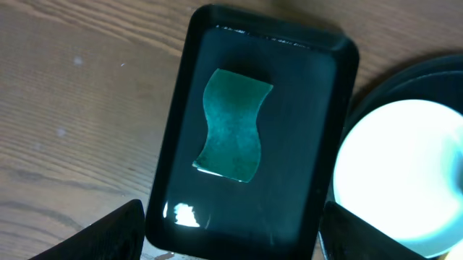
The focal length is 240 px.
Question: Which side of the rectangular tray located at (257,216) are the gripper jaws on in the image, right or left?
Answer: left

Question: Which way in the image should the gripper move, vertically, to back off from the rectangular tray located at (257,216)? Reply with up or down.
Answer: up

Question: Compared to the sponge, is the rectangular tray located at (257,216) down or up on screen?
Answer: down

